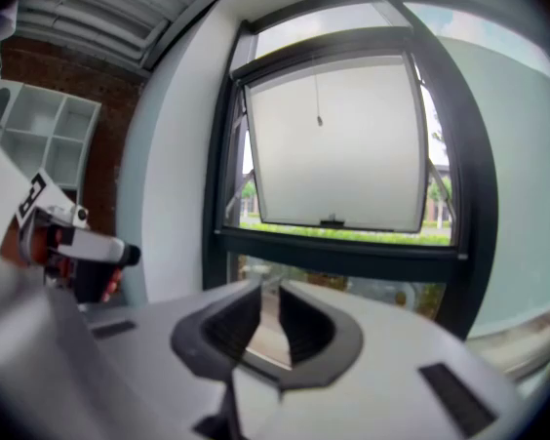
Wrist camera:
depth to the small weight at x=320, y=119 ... 0.559 m
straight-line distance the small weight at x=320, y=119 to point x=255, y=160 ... 0.387 m
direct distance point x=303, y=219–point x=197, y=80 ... 0.846 m
